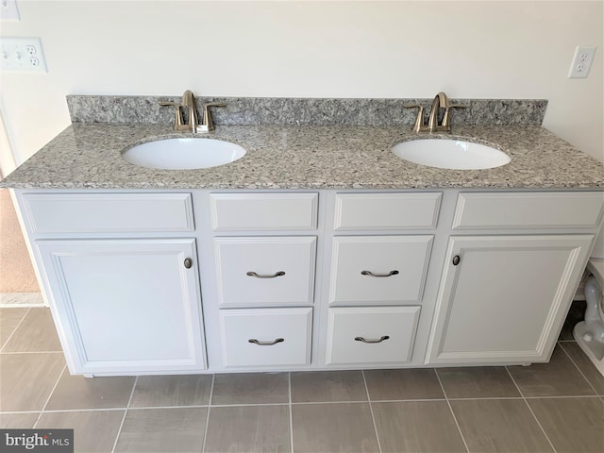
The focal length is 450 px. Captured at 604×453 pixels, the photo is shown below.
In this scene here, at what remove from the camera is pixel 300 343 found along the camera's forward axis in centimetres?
151

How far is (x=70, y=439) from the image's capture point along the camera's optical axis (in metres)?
1.43

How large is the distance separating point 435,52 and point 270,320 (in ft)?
3.60

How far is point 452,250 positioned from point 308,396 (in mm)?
730

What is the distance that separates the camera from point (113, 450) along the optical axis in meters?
1.40

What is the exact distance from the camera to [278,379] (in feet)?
5.44

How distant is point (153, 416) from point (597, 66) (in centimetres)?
201

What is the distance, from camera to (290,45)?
5.05ft

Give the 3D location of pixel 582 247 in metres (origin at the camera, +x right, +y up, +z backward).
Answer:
(0.88, -0.07, -1.39)

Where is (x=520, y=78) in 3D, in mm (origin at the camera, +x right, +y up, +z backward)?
(803, 543, -1637)

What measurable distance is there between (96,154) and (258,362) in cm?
86

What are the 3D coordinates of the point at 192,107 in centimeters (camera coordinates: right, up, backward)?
(-38, 42, -155)

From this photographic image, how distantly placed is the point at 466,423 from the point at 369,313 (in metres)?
0.51

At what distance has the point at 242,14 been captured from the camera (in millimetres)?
1483

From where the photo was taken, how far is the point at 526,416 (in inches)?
60.7

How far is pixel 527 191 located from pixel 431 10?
0.70 meters

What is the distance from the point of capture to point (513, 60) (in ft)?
5.27

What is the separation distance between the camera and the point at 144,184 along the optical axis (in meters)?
1.18
